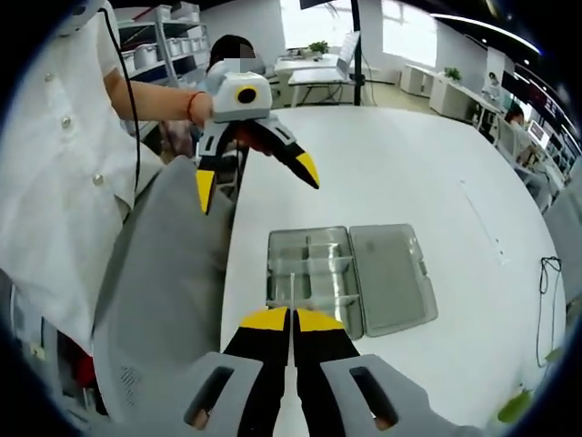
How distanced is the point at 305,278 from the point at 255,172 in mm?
286

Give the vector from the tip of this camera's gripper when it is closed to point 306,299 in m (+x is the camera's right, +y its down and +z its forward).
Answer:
(0.017, 0.049, 0.138)

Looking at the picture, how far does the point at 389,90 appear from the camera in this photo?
10.129ft

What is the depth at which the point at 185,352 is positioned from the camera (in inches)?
7.58

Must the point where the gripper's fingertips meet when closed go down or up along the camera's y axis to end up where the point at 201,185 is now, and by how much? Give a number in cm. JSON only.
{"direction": "up", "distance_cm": 10.2}

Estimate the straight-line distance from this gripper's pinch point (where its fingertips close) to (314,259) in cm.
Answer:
12.7

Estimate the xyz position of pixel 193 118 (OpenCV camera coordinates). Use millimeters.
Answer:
(-160, -169, 251)

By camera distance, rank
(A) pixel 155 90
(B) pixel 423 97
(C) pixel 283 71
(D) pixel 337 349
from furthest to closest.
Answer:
(B) pixel 423 97, (C) pixel 283 71, (A) pixel 155 90, (D) pixel 337 349

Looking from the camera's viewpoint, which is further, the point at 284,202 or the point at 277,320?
the point at 284,202

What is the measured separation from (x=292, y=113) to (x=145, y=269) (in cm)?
69.5

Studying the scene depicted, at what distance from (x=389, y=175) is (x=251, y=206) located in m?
0.32

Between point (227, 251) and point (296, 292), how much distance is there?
16.0 cm

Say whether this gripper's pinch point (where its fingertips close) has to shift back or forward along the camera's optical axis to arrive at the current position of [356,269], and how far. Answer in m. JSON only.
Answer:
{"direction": "forward", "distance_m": 0.114}

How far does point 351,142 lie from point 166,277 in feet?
1.77

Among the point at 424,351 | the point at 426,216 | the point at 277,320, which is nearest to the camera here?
the point at 277,320

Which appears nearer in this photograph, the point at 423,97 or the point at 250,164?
the point at 250,164

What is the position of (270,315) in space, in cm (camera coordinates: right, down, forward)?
(-1.1, 5.0, 9.5)

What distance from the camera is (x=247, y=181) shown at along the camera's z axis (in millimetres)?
432

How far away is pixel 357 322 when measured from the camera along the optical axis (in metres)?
0.21

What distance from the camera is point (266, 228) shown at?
34.7 cm

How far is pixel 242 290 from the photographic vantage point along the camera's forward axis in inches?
11.05

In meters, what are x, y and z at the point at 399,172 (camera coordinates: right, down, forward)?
(0.264, -0.122, 0.406)

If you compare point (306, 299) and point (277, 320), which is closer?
point (277, 320)

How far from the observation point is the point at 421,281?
0.756ft

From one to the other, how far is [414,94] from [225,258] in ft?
16.23

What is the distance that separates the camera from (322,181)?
0.41 meters

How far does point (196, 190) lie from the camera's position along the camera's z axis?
308 millimetres
